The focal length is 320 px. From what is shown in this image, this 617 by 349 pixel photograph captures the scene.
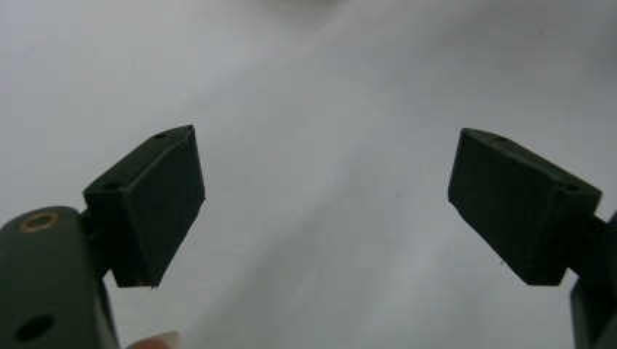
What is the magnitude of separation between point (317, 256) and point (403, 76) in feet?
0.427

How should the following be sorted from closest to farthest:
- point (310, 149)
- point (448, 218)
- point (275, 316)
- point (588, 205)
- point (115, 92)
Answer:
point (588, 205), point (275, 316), point (448, 218), point (310, 149), point (115, 92)

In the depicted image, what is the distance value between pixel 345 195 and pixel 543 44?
0.187m

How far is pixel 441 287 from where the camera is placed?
0.142 metres

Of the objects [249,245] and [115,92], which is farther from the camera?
[115,92]

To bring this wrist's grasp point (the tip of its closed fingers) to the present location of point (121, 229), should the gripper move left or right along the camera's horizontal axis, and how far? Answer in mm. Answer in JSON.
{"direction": "left", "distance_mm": 47}

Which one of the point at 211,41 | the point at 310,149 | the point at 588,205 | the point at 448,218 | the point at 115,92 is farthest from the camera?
the point at 211,41

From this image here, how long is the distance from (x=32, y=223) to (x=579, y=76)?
284 mm

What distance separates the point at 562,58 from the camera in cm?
21.3

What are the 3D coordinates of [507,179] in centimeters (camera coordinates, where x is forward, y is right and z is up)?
(7.7, 4.8, -0.1)

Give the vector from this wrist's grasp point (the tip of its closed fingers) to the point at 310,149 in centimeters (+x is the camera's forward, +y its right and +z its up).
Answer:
(7.0, -0.4, 1.0)

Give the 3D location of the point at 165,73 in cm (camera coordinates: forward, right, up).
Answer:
(20.8, -9.5, 6.7)

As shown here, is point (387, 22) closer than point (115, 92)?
No

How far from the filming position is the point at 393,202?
162 millimetres

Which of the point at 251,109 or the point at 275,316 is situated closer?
the point at 275,316

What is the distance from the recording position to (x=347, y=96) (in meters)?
0.196

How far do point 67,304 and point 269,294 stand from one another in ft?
0.325

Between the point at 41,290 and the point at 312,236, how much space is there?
11.2cm

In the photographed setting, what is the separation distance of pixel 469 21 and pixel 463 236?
6.66 inches

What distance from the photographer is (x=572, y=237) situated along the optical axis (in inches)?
2.65

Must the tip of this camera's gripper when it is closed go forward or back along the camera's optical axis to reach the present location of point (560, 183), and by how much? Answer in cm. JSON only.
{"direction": "back", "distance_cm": 4.3}

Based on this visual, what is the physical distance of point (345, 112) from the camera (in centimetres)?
19.0

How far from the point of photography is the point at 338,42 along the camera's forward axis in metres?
0.220

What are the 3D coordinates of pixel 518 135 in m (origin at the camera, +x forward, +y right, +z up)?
(0.182, 0.122, 0.023)

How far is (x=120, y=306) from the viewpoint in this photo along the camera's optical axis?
13.8cm

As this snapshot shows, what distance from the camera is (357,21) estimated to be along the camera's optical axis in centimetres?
23.1

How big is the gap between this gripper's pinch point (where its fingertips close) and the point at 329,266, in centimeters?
6.1
